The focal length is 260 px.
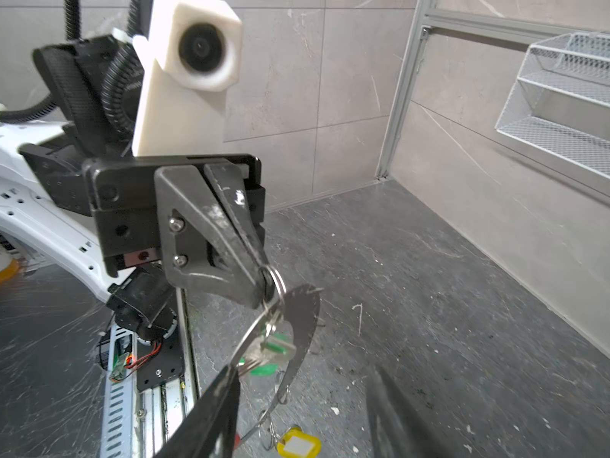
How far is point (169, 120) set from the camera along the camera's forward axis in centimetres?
14.0

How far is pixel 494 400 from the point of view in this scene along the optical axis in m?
0.426

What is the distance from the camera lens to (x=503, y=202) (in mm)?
617

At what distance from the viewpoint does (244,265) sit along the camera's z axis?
0.361ft

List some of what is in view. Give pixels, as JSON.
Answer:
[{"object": "green tag", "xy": [280, 349]}, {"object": "yellow tag", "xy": [297, 445]}]

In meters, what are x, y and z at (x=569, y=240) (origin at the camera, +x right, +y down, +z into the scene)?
(0.534, 0.022, 0.522)

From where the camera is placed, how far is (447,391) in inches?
17.05

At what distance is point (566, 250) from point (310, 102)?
0.656 m

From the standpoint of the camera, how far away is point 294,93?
66.2cm

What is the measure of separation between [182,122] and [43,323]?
1.926ft

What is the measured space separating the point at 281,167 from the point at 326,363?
20.44 inches

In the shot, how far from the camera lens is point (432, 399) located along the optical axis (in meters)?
0.424

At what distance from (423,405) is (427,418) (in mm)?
18

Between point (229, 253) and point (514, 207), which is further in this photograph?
point (514, 207)

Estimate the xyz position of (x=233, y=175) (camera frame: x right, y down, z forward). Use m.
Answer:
(-0.041, -0.028, 0.146)

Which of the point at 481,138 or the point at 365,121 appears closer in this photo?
the point at 481,138

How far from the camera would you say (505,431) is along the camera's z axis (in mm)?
397

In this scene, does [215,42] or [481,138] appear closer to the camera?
[215,42]
